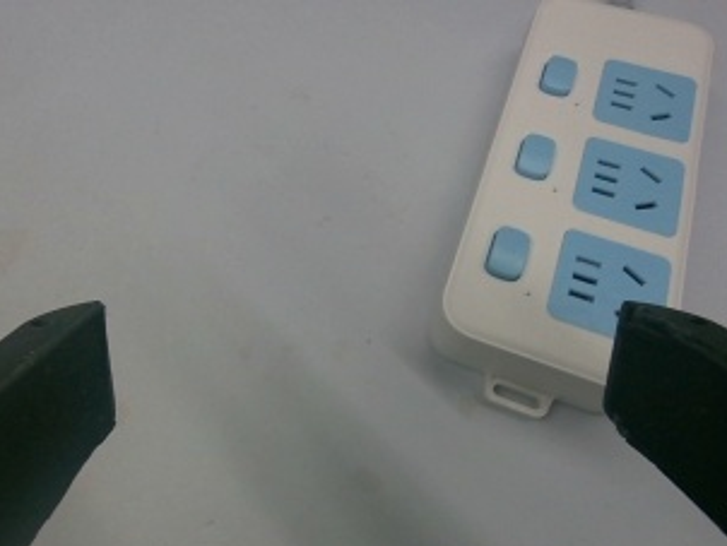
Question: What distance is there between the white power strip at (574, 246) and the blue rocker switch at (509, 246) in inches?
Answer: roughly 0.9 inches

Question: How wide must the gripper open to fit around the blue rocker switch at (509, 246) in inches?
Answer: 0.5 inches

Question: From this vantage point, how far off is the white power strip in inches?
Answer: Roughly 6.7 inches.

